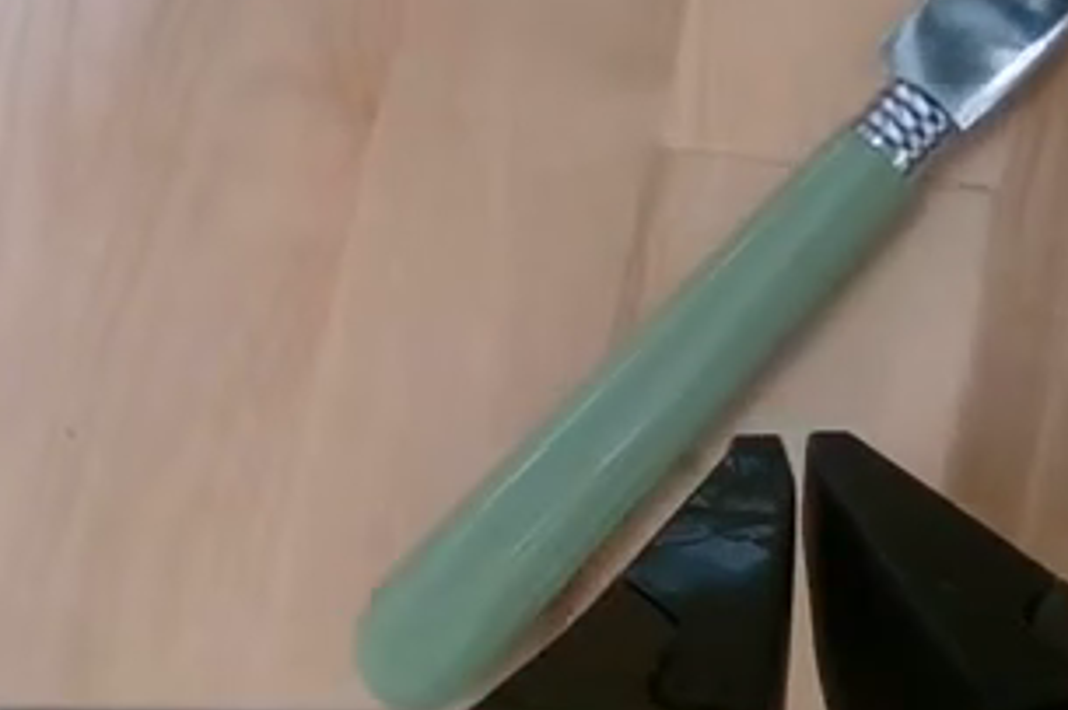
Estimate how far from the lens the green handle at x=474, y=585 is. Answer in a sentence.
Seen from the camera, the green handle at x=474, y=585 lies at a depth of 0.153m.
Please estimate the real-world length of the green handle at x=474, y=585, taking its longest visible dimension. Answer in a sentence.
Lengthwise, the green handle at x=474, y=585 comes in at around 0.101m.
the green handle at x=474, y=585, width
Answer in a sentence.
A gripper closing on the green handle at x=474, y=585 needs an opening of about 0.016m.
